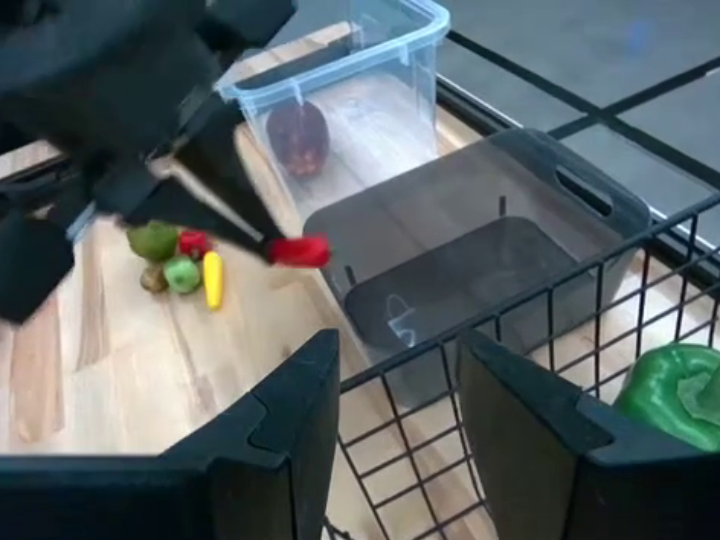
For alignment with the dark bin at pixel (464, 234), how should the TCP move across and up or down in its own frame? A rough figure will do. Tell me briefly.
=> It's 8cm right and 6cm down.
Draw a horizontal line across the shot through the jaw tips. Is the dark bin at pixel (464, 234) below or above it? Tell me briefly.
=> The dark bin at pixel (464, 234) appears above the jaw tips in the shot.
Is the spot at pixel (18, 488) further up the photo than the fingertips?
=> No.
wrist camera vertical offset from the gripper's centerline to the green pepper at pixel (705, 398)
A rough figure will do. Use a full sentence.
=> In the wrist view, the vertical jog that puts the tool tip in line with the green pepper at pixel (705, 398) is 8cm down.
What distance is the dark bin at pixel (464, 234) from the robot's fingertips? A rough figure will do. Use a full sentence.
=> The separation between the fingertips and the dark bin at pixel (464, 234) measures 33cm.
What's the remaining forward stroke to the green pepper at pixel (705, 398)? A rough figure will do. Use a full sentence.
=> Counting only the direction the gripper points, the green pepper at pixel (705, 398) is ahead of the jaw tips by 9cm.
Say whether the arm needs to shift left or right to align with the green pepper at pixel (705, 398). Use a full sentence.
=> For alignment with the green pepper at pixel (705, 398), the direction of travel is right.
